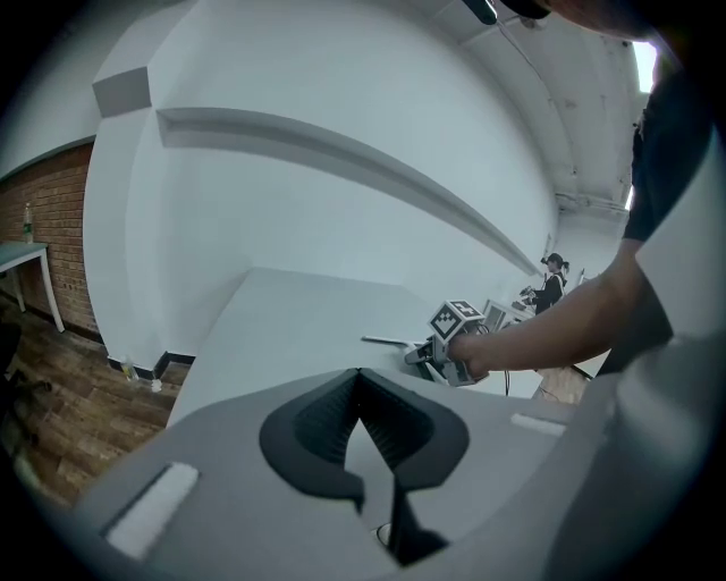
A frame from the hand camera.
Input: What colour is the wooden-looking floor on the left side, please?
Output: Brown
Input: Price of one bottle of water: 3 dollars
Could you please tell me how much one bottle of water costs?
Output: One bottle of water costs 3 dollars.
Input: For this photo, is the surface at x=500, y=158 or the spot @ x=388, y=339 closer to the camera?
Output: The spot @ x=388, y=339
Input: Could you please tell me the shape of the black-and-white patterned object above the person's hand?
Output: Roughly a cube
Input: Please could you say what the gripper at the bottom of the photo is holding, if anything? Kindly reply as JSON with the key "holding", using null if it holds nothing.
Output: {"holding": null}
